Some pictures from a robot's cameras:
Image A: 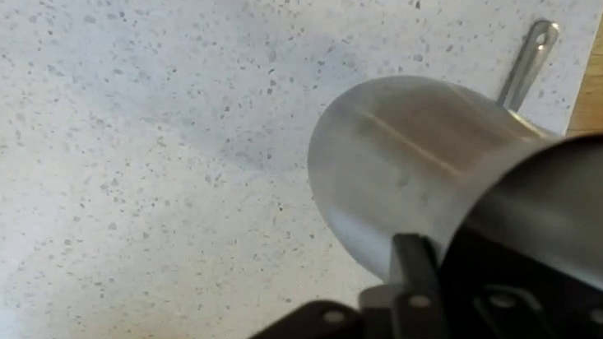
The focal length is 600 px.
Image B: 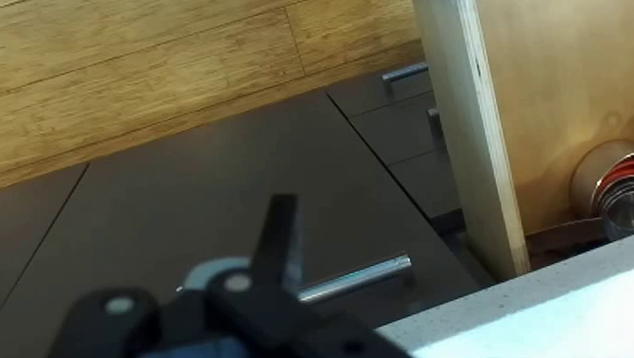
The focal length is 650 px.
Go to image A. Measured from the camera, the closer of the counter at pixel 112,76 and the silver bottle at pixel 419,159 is the silver bottle.
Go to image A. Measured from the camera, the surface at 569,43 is 0.361 m away.
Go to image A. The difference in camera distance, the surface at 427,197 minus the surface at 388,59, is -0.176 m.
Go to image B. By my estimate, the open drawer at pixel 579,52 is 0.518 m from the camera.
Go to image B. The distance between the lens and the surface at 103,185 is 1.005 m.
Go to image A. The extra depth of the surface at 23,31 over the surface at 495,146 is 0.140 m.
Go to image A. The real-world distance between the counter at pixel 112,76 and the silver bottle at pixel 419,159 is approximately 0.205 m.
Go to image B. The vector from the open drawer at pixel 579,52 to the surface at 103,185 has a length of 0.731 m.
